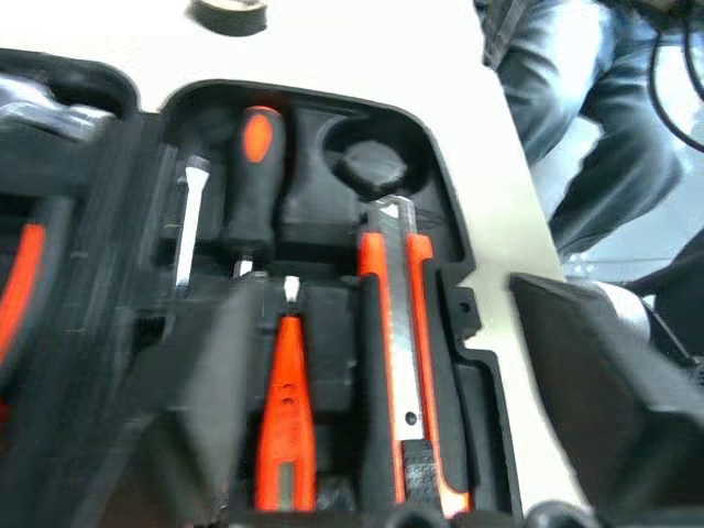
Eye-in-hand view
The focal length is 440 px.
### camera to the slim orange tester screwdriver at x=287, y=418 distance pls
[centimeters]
It's roughly 14.3 cm from the lens.

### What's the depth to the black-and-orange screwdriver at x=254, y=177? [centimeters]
I'd estimate 19.5 cm.

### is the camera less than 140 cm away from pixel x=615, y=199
Yes

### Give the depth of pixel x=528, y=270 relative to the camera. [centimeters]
Around 22.8 cm.

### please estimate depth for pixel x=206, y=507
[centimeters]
The depth is 7.1 cm.

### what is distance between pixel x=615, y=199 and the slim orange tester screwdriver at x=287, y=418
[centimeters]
I get 92.3 cm.

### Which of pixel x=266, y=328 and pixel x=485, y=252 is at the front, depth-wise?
Pixel x=266, y=328 is closer to the camera.

